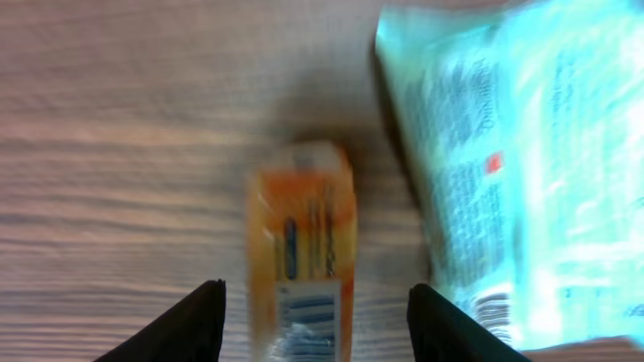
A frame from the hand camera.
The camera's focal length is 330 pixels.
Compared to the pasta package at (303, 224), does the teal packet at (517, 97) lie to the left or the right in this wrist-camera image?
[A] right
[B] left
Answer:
A
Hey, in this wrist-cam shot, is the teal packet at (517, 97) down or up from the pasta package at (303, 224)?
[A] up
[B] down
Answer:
A
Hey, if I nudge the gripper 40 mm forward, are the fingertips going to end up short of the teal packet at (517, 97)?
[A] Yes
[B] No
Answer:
B
